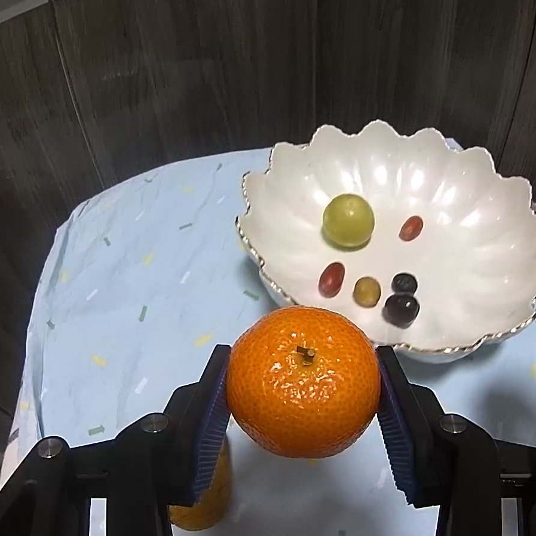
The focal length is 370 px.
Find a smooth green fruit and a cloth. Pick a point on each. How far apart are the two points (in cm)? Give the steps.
Smooth green fruit: pixel (348, 214), depth ~ 31.8 cm
Cloth: pixel (149, 276), depth ~ 32.5 cm
Difference across the image ~ 19.3 cm
Depth difference = 32.5 - 31.8 = 0.7 cm
Total distance = sqrt(difference across the image**2 + depth difference**2) = sqrt(19.3**2 + 0.7**2) = 19.3 cm
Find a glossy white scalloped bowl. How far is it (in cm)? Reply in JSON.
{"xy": [481, 266], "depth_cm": 32.2}
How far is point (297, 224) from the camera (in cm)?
35.6
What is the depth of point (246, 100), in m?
0.575
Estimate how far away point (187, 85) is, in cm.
48.0
